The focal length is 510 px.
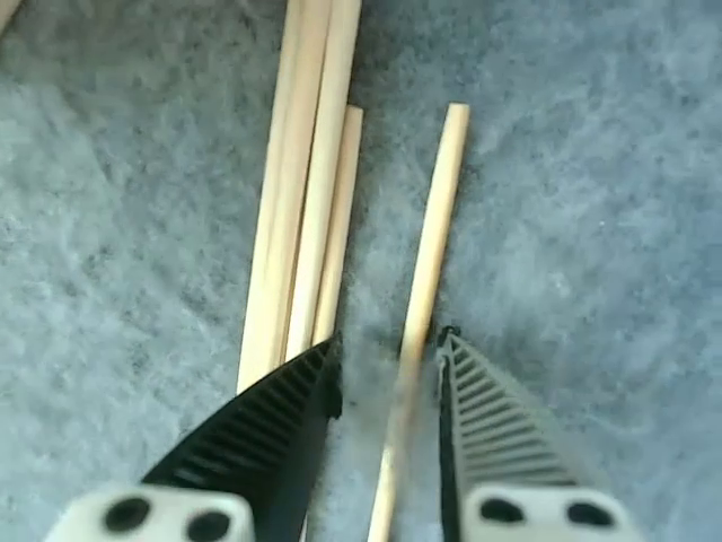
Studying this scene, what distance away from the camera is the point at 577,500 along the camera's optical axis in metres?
0.074

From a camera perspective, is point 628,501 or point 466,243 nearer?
point 466,243

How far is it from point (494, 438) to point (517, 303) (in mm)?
41

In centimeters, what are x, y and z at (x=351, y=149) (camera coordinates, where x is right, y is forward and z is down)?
(-0.2, 11.1, -2.6)

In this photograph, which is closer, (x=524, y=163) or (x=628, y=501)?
(x=524, y=163)

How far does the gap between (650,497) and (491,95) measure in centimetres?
11.5

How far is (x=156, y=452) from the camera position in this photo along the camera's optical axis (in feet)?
0.492

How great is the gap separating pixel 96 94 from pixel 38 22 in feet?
0.063

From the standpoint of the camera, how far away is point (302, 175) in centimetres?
11.5

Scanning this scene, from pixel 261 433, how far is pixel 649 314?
0.092 metres

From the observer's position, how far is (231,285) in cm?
12.9

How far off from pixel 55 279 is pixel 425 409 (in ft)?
0.337

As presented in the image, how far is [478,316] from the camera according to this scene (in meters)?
0.125

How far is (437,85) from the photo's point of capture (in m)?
0.108

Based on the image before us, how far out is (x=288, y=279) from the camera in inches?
4.90

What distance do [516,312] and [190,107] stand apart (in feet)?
0.294

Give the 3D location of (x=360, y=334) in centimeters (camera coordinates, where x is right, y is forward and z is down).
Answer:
(0.0, 13.0, 1.6)

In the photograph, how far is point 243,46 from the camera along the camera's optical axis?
0.110 meters

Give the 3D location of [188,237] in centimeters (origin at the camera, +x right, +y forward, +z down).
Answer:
(-4.2, 12.6, -0.8)

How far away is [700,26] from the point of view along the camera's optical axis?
100 mm

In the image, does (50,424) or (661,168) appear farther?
(50,424)
